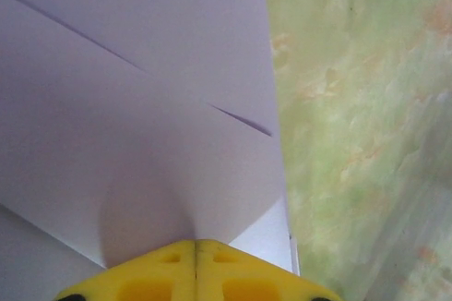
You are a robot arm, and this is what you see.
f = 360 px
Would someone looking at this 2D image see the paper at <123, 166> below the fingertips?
No.
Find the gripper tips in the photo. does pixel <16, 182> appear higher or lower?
In the photo, pixel <16, 182> appears higher than the gripper tips.
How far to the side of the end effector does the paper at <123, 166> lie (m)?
Looks like 0.015 meters left.
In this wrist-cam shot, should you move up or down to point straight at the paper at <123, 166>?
The answer is up.
